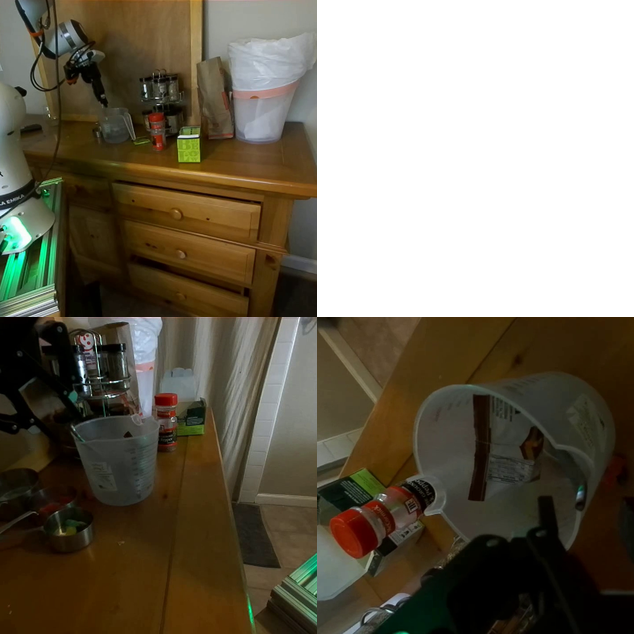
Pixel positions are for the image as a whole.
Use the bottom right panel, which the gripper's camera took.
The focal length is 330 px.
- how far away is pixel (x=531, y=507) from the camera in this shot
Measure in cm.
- The distance from the camera to pixel (x=531, y=507) is 28.1 cm.
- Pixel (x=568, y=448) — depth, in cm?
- In camera coordinates, pixel (x=568, y=448) has a depth of 17.4 cm.
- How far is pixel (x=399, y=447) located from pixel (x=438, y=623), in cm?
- The Euclidean distance from pixel (x=399, y=447) to pixel (x=438, y=623) measures 42.1 cm.
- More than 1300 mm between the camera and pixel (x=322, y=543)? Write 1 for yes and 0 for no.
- 0
